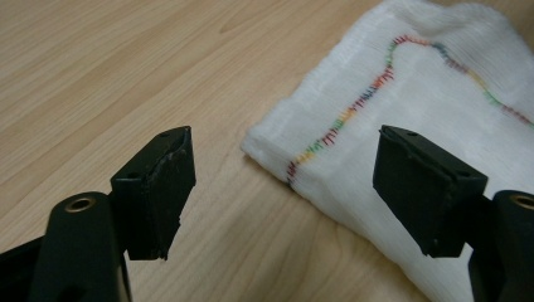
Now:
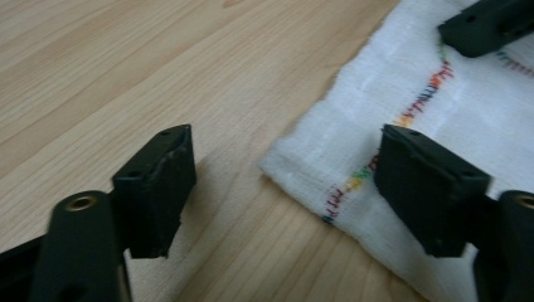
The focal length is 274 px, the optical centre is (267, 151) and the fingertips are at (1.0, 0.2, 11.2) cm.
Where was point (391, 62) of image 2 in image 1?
[343, 69]
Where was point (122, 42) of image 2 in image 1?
[145, 63]
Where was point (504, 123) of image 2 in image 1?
[425, 114]
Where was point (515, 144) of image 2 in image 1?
[436, 131]
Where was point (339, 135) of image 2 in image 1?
[295, 120]
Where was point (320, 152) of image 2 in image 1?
[280, 133]
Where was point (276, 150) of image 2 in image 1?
[249, 134]
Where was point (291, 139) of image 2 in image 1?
[260, 125]
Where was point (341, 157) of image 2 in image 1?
[296, 135]
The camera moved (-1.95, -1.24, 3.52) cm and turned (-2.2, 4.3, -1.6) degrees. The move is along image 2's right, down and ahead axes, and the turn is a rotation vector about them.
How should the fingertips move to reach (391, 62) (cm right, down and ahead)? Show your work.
Match in image 1: (343, 69)
Lens distortion: small
Corrected for the turn = (343, 69) rotated by (2.2, -4.3, 1.6) degrees = (324, 61)
Parallax in x = 324 - 391 = -67 px
Pixels from centre = 324 - 267 = 57 px
Depth = (focal length · move right - pixels from centre · move ahead) / parallax = (274 · (-1.95) - 57 · 3.52) / (-67) = (-534.3 - 200.64) / (-67) = -734.94 / (-67) = 11.0 cm
Right of the camera = (x - centre x) · depth / focal length = (391 - 267) · 11.0 / 274 = 5.0 cm
Down from the camera = (y - centre y) · depth / focal length = (62 - 151) · 11.0 / 274 = -3.6 cm
From the fingertips = (right, down, depth) - fingertips = (5.0, -3.6, 11.0) - (1.0, 0.2, 11.2) = (4.0, -3.8, -0.2) cm
Between the fingers? no
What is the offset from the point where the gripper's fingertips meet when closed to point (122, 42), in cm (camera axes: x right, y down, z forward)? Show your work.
Match in image 1: (145, 63)
Lens distortion: small
Corrected for the turn = (145, 63) rotated by (2.2, -4.3, 1.6) degrees = (120, 44)
Parallax in x = 120 - 122 = -2 px, too small to triangulate
Depth ≈ 12.9 cm
Right of the camera = (x - centre x) · depth / focal length = (122 - 267) · 12.9 / 274 = -6.8 cm
Down from the camera = (y - centre y) · depth / focal length = (42 - 151) · 12.9 / 274 = -5.1 cm
From the fingertips = (right, down, depth) - fingertips = (-6.8, -5.1, 12.9) - (1.0, 0.2, 11.2) = (-7.8, -5.3, 1.7) cm
Between the fingers? no
